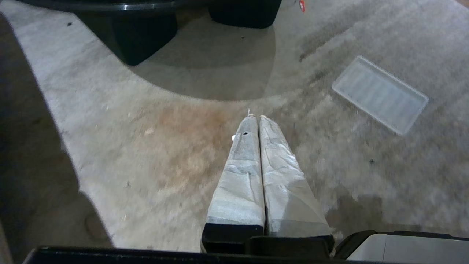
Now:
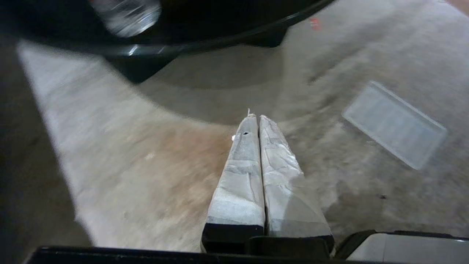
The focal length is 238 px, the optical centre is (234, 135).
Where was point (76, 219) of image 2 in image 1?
[80, 191]
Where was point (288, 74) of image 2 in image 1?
[280, 52]
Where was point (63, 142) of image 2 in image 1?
[65, 119]
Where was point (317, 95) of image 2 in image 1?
[308, 71]
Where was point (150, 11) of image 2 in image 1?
out of view
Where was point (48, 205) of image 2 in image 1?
[52, 178]
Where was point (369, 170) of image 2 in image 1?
[358, 137]
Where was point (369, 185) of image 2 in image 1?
[358, 151]
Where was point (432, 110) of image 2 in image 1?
[415, 82]
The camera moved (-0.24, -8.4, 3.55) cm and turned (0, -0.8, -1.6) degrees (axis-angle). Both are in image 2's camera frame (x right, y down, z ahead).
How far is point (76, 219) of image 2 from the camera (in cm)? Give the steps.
In image 1: (80, 191)
Lens distortion: small
Corrected for the turn = (80, 191) rotated by (0, 0.8, 1.6) degrees = (83, 186)
Disparity in y = 186 - 219 = -33 px
Pixels from centre = 186 - 135 = 51 px
Depth = (focal length * move down - pixels from centre * move ahead) / disparity = (238 * (-8.4) - 51 * 3.55) / (-33) = (-1999.2 - 181.05) / (-33) = -2180.25 / (-33) = 66.1 cm
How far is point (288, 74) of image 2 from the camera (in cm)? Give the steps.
In image 1: (280, 52)
Lens distortion: small
Corrected for the turn = (280, 52) rotated by (0, 0.8, 1.6) degrees = (286, 53)
Disparity in y = 53 - 74 = -21 px
Pixels from centre = 53 - 135 = -82 px
Depth = (focal length * move down - pixels from centre * move ahead) / disparity = (238 * (-8.4) - (-82) * 3.55) / (-21) = (-1999.2 - (-291.1)) / (-21) = -1708.1 / (-21) = 81.3 cm
